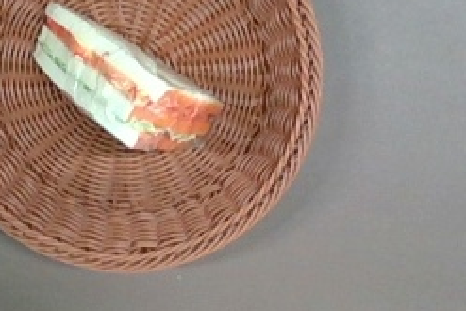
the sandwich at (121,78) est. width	5.8 cm
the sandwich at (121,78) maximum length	14.3 cm
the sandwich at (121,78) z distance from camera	48.2 cm
